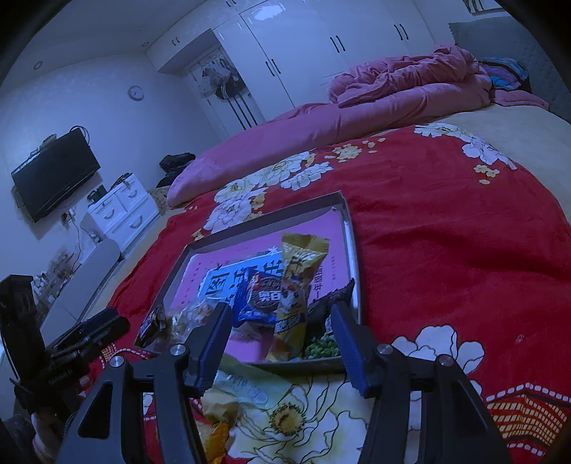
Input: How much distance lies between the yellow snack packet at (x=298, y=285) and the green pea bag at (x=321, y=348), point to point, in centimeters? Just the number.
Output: 5.5
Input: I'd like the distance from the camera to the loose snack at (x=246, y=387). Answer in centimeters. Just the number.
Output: 16.2
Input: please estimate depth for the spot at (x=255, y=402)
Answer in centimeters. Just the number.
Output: 15.4
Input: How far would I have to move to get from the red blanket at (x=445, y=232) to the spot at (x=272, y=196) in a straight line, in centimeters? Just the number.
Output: 31.4
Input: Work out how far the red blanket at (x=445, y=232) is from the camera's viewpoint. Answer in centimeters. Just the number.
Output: 17.7
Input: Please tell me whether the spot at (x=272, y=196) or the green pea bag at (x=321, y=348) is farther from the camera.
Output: spot at (x=272, y=196)
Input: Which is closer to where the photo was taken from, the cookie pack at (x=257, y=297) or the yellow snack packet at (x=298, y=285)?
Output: yellow snack packet
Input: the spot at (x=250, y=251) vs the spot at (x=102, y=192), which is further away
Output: spot at (x=102, y=192)
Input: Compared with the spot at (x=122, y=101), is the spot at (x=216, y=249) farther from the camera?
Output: Nope
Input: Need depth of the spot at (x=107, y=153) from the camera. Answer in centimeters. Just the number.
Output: 143.2
